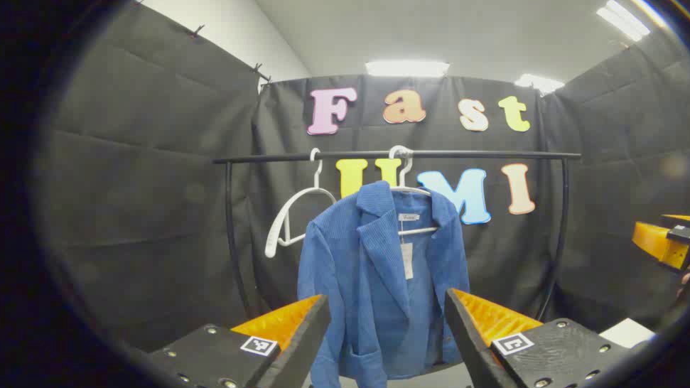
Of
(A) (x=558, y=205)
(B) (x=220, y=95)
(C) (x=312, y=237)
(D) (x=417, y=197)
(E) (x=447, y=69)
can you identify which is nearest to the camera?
(C) (x=312, y=237)

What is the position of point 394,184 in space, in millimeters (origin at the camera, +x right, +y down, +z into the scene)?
(249, -54, 1118)

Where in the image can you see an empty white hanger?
[291,214]

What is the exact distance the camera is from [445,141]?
103.0cm

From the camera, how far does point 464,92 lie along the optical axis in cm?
100.7

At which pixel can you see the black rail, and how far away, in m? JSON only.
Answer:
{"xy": [394, 155], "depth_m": 0.454}

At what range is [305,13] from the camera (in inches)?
65.24

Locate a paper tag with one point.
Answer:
[407,261]

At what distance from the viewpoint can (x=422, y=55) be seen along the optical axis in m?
2.327

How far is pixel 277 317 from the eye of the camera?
0.367 feet

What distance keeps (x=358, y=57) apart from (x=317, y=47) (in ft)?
1.988

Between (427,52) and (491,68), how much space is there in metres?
0.965

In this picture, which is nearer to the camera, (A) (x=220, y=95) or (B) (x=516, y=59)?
(A) (x=220, y=95)

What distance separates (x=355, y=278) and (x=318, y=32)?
2.858 metres

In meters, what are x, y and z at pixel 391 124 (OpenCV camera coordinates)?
(0.247, -0.430, 1.153)

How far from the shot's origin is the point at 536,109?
80.5 cm

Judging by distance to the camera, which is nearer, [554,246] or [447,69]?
[554,246]

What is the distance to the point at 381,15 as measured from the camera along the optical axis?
5.445 feet

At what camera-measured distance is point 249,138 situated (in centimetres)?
129.2

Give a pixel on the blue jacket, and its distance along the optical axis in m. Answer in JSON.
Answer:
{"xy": [380, 289], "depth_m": 0.383}

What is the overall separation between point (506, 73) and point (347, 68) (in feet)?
7.784
